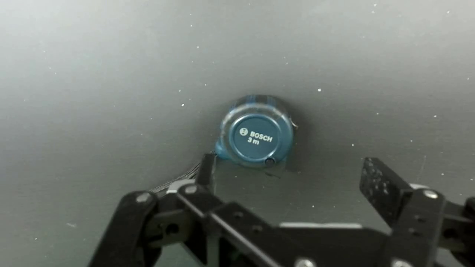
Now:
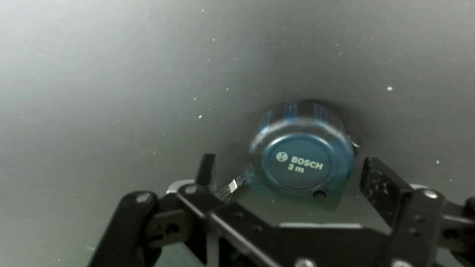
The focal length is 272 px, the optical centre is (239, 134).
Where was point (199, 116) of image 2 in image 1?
[182, 104]
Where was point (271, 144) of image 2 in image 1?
[236, 121]
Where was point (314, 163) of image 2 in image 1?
[266, 137]
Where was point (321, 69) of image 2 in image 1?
[273, 73]
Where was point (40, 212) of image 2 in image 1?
[26, 189]
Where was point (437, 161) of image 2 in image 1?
[352, 144]
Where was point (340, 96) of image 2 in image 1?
[286, 94]
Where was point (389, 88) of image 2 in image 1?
[319, 90]
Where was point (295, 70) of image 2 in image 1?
[255, 73]
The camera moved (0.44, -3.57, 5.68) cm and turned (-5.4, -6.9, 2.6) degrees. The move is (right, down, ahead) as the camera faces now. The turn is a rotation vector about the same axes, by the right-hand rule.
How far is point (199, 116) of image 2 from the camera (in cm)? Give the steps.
Match in image 1: (182, 104)
Lens distortion: small
With the camera's turn undone = (182, 104) rotated by (5.4, 6.9, -2.6) degrees = (213, 80)
Shift in y = 80 - 116 = -36 px
Pixels from centre = 80 - 134 = -54 px
Depth = (focal length * move down - pixels from centre * move ahead) / shift = (272 * (-3.57) - (-54) * 5.68) / (-36) = (-971.04 - (-306.72)) / (-36) = -664.32 / (-36) = 18.5 cm
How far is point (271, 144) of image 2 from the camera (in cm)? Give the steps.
Match in image 1: (236, 121)
Lens distortion: small
With the camera's turn undone = (236, 121) rotated by (5.4, 6.9, -2.6) degrees = (268, 94)
Shift in y = 94 - 144 = -50 px
Pixels from centre = 94 - 134 = -40 px
Depth = (focal length * move down - pixels from centre * move ahead) / shift = (272 * (-3.57) - (-40) * 5.68) / (-50) = (-971.04 - (-227.2)) / (-50) = -743.84 / (-50) = 14.9 cm
